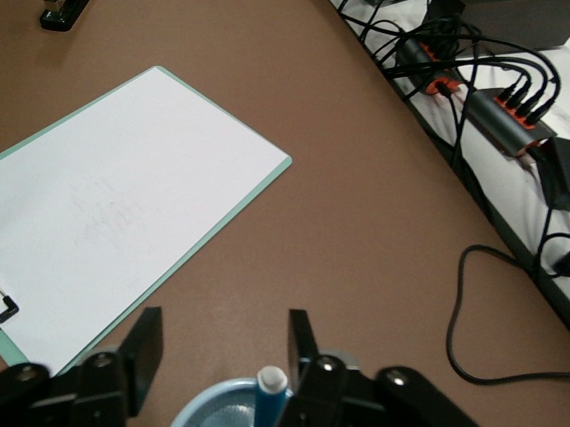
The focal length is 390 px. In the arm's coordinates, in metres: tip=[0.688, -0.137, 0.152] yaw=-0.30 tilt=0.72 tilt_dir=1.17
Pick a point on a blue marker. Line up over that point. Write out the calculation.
Blue marker: pixel (269, 393)
Spot straight below the gripper: (221, 384)
Offset right in the picture ≈ 0.021 m
Offset up in the picture ≈ -0.020 m
Picture right, in the arm's axes = (cos(yaw), sin(yaw)) = (cos(-0.30), sin(-0.30)) = (0.955, -0.296)
Picture up, in the arm's axes = (-sin(yaw), cos(yaw)) = (0.296, 0.955)
Move = offset right * picture right + offset up * picture up = 0.021 * (0.955, -0.296) + (-0.020) * (0.296, 0.955) = (0.014, -0.025) m
Goal = tip + move = (0.688, -0.137) + (0.014, -0.025) = (0.702, -0.162) m
Distance to move = sqrt(0.014^2 + (-0.025)^2) = 0.029 m
Lined up before moving (within 0.02 m)? 0.029 >= 0.02, so no
